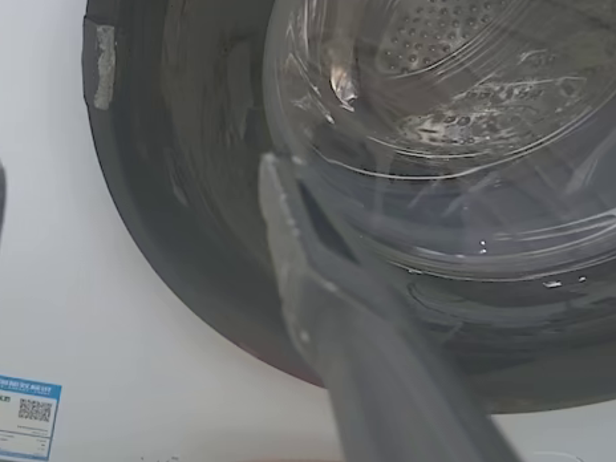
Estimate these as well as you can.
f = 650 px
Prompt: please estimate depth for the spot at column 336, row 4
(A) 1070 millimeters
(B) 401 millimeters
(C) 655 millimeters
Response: B

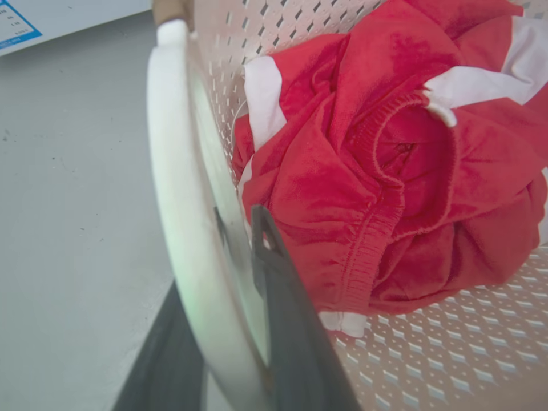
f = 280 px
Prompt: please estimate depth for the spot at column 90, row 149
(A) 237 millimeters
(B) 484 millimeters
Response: A

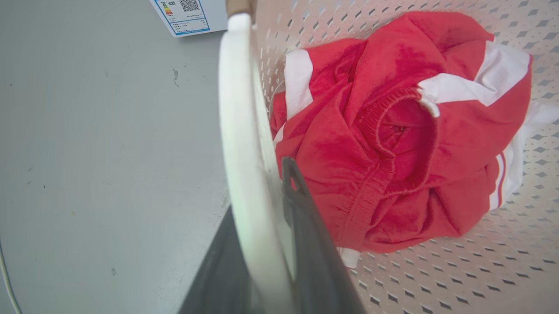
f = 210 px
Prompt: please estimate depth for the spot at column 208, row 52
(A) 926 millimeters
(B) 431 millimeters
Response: B

